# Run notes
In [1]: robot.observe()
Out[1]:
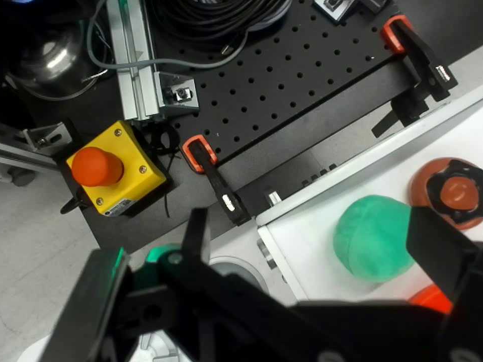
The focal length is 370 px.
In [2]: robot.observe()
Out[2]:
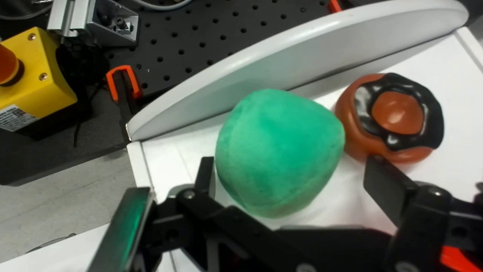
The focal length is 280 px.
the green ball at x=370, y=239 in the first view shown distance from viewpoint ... 25.8 cm
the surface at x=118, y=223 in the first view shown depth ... 44.1 cm
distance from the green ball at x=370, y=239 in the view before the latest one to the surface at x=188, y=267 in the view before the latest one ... 18.2 cm
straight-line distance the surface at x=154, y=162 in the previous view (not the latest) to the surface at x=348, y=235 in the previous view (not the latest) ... 25.0 cm
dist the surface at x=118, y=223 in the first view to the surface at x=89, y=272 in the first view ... 35.2 cm
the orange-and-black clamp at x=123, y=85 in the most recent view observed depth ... 28.2 cm
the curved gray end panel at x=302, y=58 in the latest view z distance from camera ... 16.1 cm
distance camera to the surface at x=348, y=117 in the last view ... 15.2 cm
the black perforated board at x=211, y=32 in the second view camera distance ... 32.3 cm
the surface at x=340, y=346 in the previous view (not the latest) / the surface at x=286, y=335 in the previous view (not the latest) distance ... 1.1 cm
